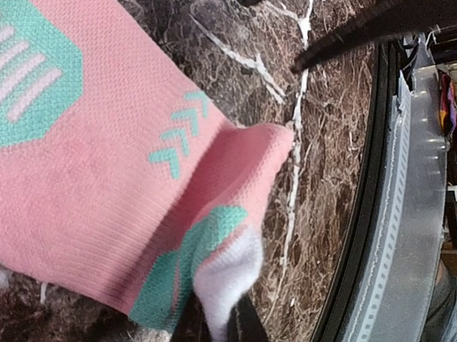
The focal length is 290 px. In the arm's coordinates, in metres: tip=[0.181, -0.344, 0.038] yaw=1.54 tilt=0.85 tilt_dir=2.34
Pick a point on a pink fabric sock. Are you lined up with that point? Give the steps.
Pink fabric sock: pixel (100, 179)
Spot straight below the gripper: (175, 276)
Offset right in the image ≈ -0.034 m
Offset up in the image ≈ 0.040 m
Image right, in the arm's axes = (cos(yaw), sin(yaw)) = (cos(1.54), sin(1.54)) = (0.031, 1.000)
Image up, in the arm's axes = (-sin(yaw), cos(yaw)) = (-1.000, 0.031)
Move = offset right × image right + offset up × image up = -0.034 × (0.031, 1.000) + 0.040 × (-1.000, 0.031) = (-0.041, -0.033) m
Target = tip + move = (0.181, -0.344) + (-0.041, -0.033) = (0.140, -0.377) m
Length of the move = √((-0.041)² + (-0.033)²) = 0.053 m
Lined up (within 0.02 m)? 0.053 ≥ 0.02, so no
